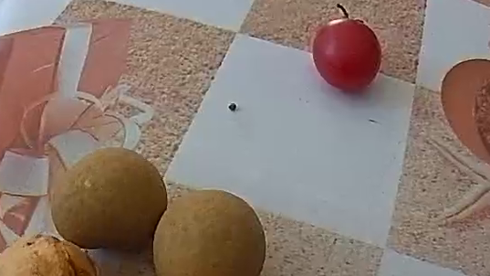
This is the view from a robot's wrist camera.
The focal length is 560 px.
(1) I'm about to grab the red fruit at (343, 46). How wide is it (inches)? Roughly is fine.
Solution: 1in
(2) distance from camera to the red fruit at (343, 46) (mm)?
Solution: 161mm
